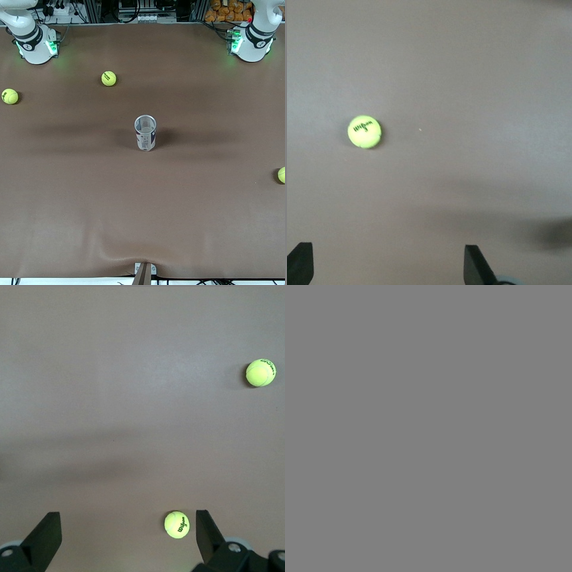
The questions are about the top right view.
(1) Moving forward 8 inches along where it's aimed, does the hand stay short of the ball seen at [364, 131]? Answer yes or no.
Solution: yes
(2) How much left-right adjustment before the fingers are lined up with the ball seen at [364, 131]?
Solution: left by 7.3 centimetres
